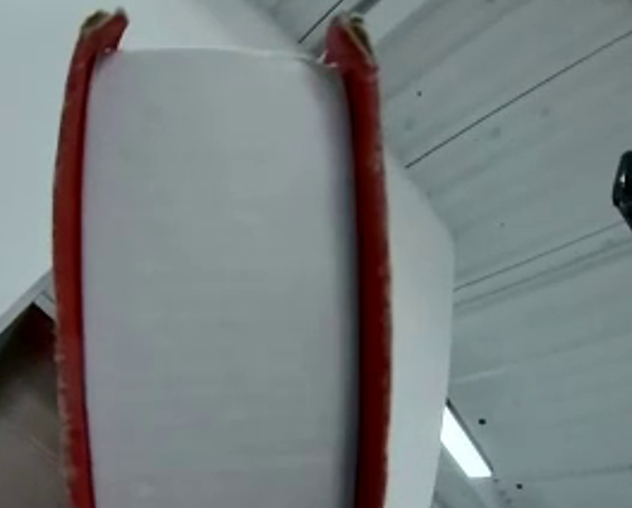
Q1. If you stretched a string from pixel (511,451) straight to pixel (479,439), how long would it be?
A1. 31 centimeters.

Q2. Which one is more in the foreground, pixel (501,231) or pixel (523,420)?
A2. Pixel (501,231).

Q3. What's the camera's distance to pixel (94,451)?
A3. 5 centimeters.

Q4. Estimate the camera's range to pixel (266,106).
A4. 7 centimeters.

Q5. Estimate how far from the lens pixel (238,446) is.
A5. 6 centimeters.

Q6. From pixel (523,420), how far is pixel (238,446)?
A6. 307 centimeters.

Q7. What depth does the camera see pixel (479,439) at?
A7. 269 centimeters.

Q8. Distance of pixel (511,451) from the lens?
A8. 265 centimeters.

